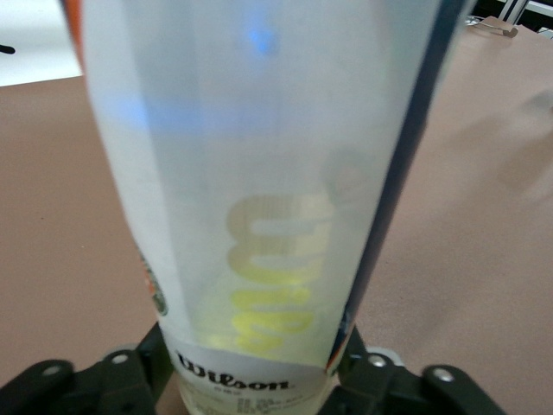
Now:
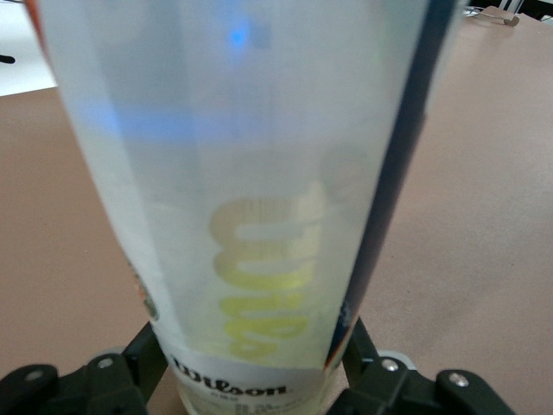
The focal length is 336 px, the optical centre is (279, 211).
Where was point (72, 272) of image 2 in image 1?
[70, 268]
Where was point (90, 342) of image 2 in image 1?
[87, 339]
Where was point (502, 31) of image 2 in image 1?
[501, 42]
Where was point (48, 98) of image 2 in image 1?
[48, 91]
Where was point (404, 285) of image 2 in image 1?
[398, 291]
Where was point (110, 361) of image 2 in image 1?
on the gripper
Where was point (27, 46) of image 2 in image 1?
[25, 36]
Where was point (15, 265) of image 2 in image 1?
[12, 260]
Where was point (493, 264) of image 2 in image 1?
[484, 273]
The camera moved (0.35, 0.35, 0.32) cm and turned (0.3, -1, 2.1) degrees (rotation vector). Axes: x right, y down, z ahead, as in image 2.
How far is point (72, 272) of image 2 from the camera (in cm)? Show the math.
Match in image 1: (70, 268)
Lens distortion: small
Corrected for the turn = (70, 268) rotated by (-0.3, 1, -2.1) degrees = (80, 277)
Parallax in x = 80 - 72 = 8 px, too small to triangulate
Estimated depth ≈ 21.4 cm
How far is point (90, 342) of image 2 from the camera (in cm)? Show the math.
Match in image 1: (87, 339)
Lens distortion: small
Corrected for the turn = (87, 339) rotated by (-0.3, 1, -2.1) degrees = (99, 347)
Parallax in x = 99 - 90 = 9 px, too small to triangulate
Estimated depth ≈ 18.3 cm
